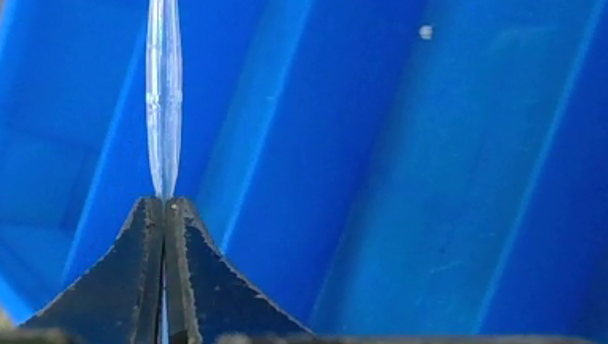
<question>distance from camera to pixel (494, 162)?</question>
<answer>approximately 23.5 cm</answer>
<question>Tell me the distance from the viewpoint to pixel (7, 167).</question>
<answer>approximately 32.5 cm</answer>
<question>How far does pixel (0, 45) lie from the point of view of this shot?</question>
<answer>approximately 30.7 cm</answer>
<question>Check which of pixel (434, 284) and pixel (594, 176) is farther from the camera.</question>
<answer>pixel (434, 284)</answer>
<question>Estimate the distance from the camera to pixel (407, 156).</question>
<answer>approximately 25.4 cm</answer>
